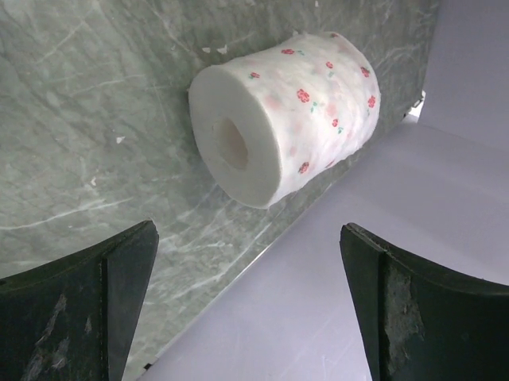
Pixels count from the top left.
**What's the camera's distance to the roll?
[A] 190 millimetres
[B] 59 millimetres
[C] 129 millimetres
[D] 87 millimetres**
[A]

**How wide is the roll, so I know how far to open the claw?
[A] 60 millimetres
[B] 96 millimetres
[C] 155 millimetres
[D] 37 millimetres**
[B]

**The roll: how long?
[A] 65 millimetres
[B] 152 millimetres
[C] 99 millimetres
[D] 232 millimetres**
[B]

